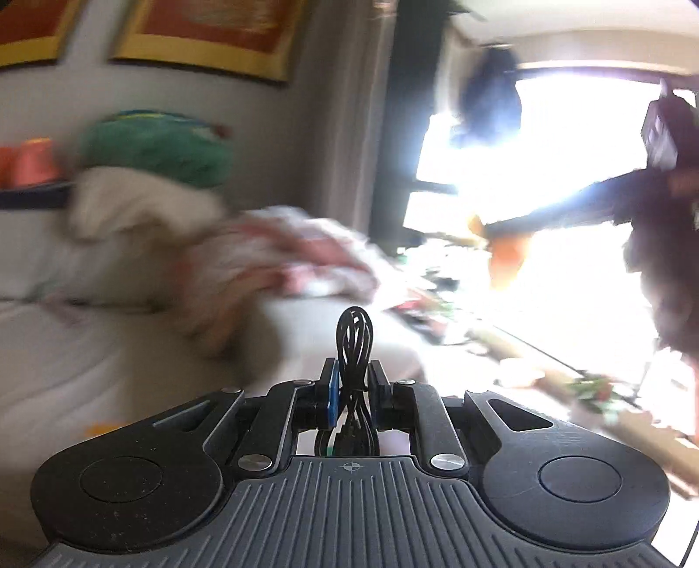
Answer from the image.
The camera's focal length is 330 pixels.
**From this vantage point, how far off is point (473, 344) in m? Digits only.**
2.32

**Need the closer of point (378, 339) and point (457, 119) to the camera.**
point (378, 339)

**Point (77, 307) — depth in m? Digits only.**
0.68

**Which would the camera see as farther away: point (541, 173) or point (431, 291)?**
point (431, 291)

**i need the depth for point (547, 476)
(Unit: m) Digits only.**
0.05

**If you stretched a string from point (547, 476) straight to point (431, 291), how long would it be in m? Digits only.**
2.80

